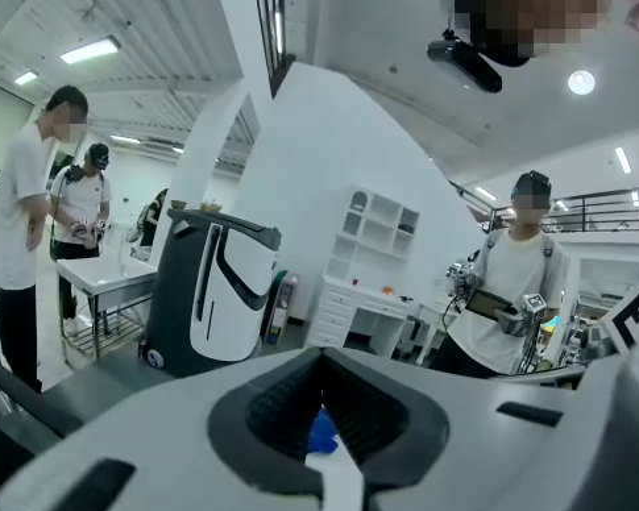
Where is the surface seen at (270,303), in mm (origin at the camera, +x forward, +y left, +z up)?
(1873, 473, -470)

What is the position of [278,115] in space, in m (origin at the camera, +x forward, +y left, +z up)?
(2.294, 0.546, 1.882)

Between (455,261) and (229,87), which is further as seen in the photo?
(455,261)

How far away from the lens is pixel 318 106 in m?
2.33

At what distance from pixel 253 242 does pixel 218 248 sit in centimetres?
19.3

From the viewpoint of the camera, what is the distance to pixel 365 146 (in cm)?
240.3

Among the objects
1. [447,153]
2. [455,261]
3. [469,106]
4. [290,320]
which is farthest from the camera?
[447,153]

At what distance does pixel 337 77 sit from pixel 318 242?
2514mm

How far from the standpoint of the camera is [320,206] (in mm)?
2372

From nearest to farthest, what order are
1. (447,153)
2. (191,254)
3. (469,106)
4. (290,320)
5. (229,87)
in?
(191,254), (229,87), (290,320), (469,106), (447,153)

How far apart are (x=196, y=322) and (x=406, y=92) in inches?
266.99

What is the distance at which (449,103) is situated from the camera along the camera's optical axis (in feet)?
13.31

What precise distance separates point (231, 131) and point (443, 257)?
13.344ft

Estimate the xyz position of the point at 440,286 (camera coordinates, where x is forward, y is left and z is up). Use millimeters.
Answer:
(2616, -1759, -457)

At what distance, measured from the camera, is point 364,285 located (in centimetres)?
244.9

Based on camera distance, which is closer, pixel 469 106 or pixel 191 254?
pixel 191 254

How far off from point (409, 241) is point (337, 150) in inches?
58.35

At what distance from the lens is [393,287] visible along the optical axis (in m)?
2.50

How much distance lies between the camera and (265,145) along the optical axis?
2.29 meters

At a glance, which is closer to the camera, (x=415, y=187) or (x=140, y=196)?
(x=415, y=187)

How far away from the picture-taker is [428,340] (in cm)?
222.2

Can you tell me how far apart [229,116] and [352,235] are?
1753mm

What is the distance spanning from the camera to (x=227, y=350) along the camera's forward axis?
3.348ft
